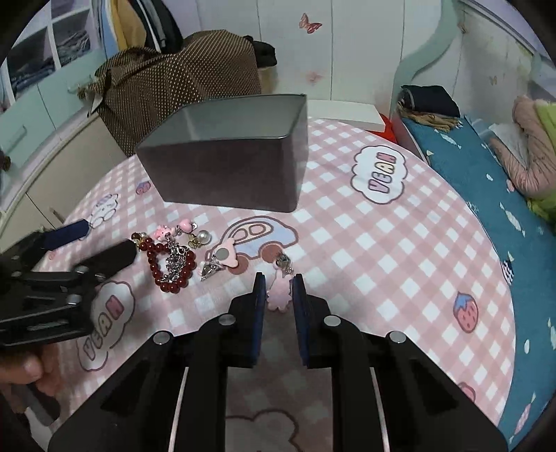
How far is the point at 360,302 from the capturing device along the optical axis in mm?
122

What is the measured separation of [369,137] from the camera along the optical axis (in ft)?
0.767

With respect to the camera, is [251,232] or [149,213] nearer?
[251,232]

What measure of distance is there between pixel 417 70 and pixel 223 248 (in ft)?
4.456

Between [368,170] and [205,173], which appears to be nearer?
[205,173]

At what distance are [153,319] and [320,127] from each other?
279 mm

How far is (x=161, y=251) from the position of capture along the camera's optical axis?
162mm

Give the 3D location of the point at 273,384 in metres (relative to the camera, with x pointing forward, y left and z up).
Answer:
(0.097, 0.002, -0.090)

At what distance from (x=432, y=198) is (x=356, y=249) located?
10.4 cm

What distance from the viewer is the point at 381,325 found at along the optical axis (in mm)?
111

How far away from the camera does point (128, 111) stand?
559mm

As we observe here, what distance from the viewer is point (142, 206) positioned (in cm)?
20.4

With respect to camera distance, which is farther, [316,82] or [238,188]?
[316,82]

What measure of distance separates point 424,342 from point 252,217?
0.521ft

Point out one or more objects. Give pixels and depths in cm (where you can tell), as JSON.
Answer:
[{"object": "pearl", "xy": [204, 236], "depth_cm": 15.9}, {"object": "red bead bracelet", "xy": [170, 267]}, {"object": "grey metal box", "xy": [229, 174], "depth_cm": 15.4}, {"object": "small pink charm", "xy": [278, 295], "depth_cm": 13.1}, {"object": "blue cover", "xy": [486, 194]}]

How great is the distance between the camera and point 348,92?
1038mm

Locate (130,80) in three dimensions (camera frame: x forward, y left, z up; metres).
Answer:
(0.461, 0.488, 0.485)

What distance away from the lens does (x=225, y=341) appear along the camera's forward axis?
6.6cm
